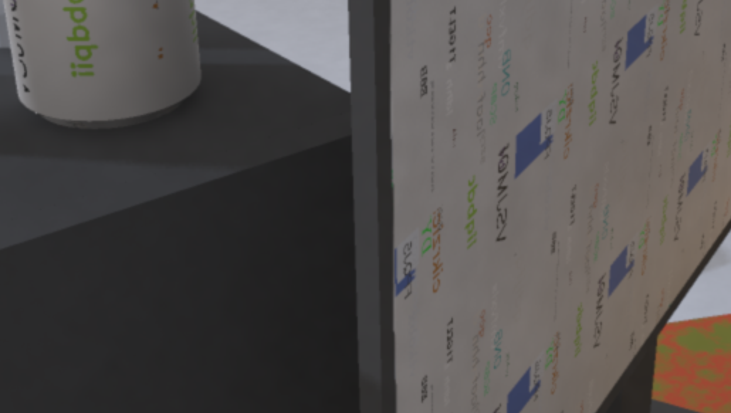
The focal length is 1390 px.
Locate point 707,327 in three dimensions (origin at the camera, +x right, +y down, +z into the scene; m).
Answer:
(0.240, 0.085, 0.987)

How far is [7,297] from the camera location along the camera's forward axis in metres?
0.450

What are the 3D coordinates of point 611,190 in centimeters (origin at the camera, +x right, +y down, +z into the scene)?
(10.6, -0.7, 60.5)

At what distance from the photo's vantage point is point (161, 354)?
0.497 m

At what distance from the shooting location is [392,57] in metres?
0.394

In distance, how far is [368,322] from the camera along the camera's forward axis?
42.8 cm

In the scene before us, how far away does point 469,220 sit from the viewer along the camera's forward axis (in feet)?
1.543

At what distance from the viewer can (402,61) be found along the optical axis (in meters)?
0.400

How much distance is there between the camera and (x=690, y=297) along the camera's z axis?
2.612 metres

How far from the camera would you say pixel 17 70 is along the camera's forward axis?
0.525m

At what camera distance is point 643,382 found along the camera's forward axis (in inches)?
30.39

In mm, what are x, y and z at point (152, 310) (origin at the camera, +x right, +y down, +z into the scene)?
(-75, 37, 488)
